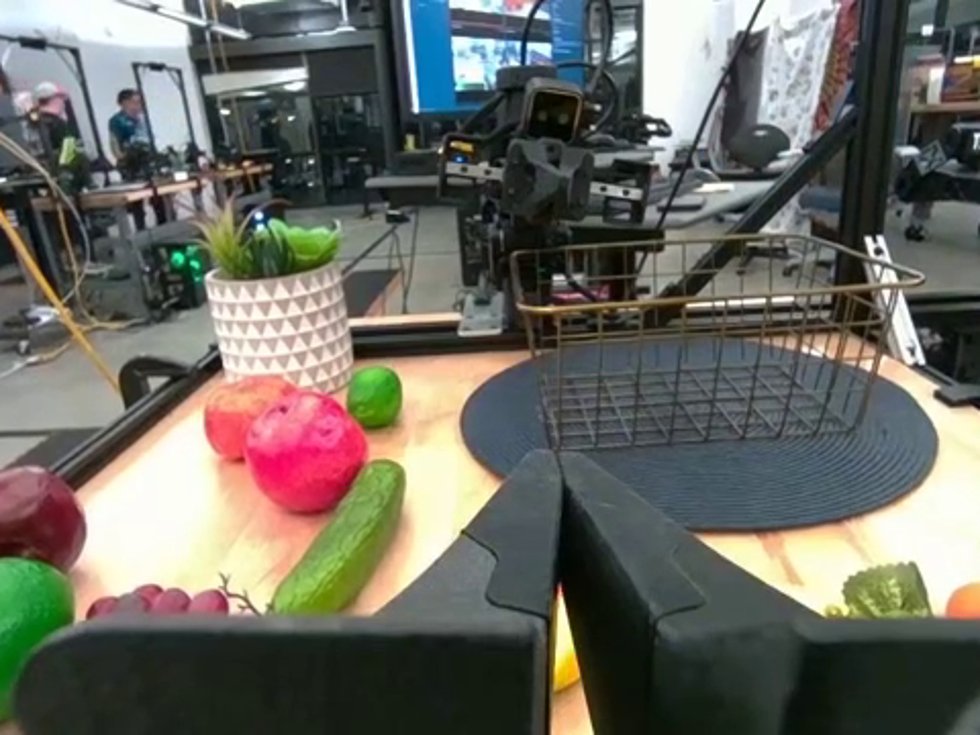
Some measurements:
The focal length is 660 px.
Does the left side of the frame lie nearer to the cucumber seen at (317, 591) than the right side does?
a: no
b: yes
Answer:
b
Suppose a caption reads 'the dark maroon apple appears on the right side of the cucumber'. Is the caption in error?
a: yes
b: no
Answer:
a
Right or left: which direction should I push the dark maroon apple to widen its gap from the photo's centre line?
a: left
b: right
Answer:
a
